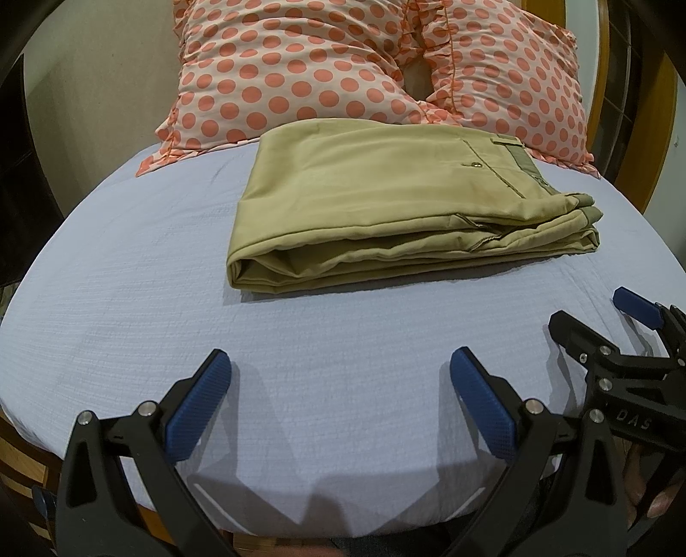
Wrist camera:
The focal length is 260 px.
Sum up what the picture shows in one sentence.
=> A wide-angle view shows a folded olive-yellow garment on a pale sheet near polka-dot pillows, with black and blue grippers in the foreground.
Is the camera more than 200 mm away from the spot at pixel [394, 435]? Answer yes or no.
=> no
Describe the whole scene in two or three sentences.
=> A folded olive-yellow garment lies on a surface covered with a pale sheet, in front of pillows with orange-pink polka dots. Black gripper jaws with blue pads reach in from the bottom of the view, and part of another similar gripper is visible at the right. Wooden trim and a wall can be seen in the background.
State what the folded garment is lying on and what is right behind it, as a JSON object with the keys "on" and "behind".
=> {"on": "light-coloured sheet", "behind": "polka-dot pillows"}
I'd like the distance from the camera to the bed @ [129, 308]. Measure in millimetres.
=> 133 mm
